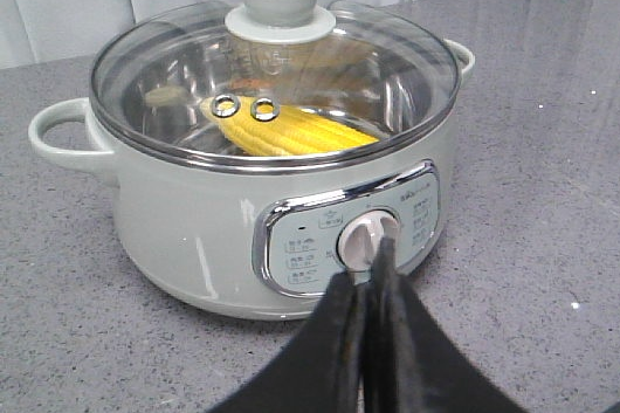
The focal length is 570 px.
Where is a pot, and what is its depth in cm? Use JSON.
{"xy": [242, 232], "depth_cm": 31.2}
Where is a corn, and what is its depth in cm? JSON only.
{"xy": [297, 132], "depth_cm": 40.2}
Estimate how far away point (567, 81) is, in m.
0.694
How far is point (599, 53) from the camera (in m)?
0.765
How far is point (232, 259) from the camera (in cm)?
32.4
